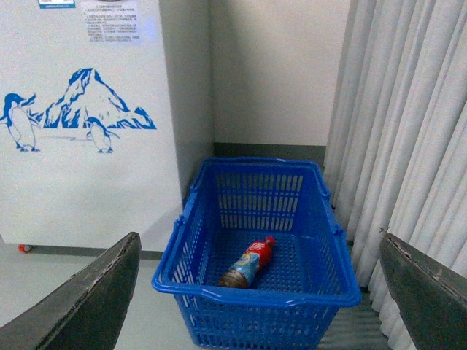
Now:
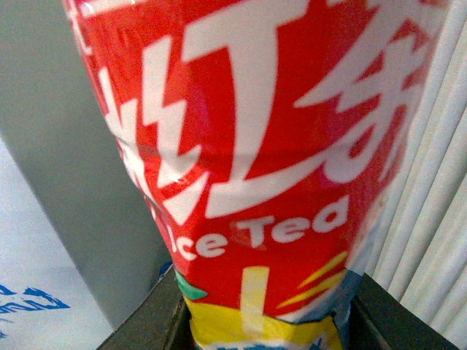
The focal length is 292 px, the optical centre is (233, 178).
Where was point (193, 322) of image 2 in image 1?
moved
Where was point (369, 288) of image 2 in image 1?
on the gripper
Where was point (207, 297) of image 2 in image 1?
moved
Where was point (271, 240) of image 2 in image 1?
out of view
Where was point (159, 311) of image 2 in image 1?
on the gripper
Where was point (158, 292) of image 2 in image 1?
on the gripper
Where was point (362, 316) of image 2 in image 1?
on the gripper
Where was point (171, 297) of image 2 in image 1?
on the gripper
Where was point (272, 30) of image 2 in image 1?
out of view
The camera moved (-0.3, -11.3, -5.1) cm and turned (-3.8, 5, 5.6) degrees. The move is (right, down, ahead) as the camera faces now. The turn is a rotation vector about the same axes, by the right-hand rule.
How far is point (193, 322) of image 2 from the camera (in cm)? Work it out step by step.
Match in image 1: it moved, so can't triangulate
Depth ≈ 7.0 cm
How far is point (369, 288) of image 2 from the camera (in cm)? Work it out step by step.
Match in image 1: it moves with the camera, so can't triangulate
Depth ≈ 7.3 cm
